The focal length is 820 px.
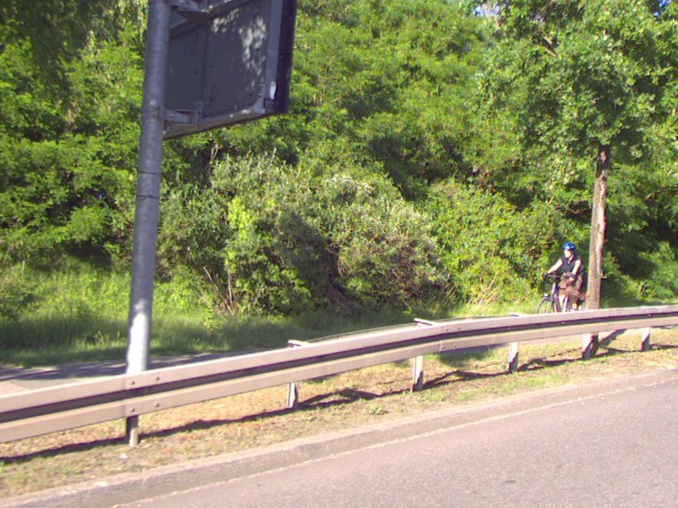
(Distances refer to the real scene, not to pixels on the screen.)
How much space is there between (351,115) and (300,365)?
564 inches

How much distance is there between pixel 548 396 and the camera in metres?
9.29

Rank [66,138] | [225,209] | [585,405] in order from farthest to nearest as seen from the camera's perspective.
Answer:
[225,209], [66,138], [585,405]

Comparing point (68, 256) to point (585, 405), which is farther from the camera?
point (68, 256)

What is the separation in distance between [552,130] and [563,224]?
1134cm

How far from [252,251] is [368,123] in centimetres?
598

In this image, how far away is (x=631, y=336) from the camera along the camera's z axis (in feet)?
50.8

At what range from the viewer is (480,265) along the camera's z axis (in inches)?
841

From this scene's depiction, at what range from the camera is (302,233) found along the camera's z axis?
52.3 feet

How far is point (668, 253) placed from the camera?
29.6 meters

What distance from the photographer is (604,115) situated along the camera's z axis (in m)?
12.3

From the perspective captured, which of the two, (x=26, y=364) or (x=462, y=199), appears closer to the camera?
(x=26, y=364)

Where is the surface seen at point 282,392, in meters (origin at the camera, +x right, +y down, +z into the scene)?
(-0.58, 1.33, 8.17)

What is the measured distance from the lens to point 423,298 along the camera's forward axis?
18.8 metres

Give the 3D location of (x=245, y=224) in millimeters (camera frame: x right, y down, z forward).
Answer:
(-1801, -540, 15627)

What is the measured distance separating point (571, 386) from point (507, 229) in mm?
15850

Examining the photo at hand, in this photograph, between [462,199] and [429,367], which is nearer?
[429,367]

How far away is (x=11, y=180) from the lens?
14.7m

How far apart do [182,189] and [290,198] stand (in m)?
2.13

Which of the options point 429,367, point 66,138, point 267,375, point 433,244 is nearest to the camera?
point 267,375

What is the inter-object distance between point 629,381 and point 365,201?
7.02m

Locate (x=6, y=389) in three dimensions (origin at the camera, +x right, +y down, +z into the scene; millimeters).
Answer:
(-3331, 1308, 7896)

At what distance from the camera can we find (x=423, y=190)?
90.4 feet
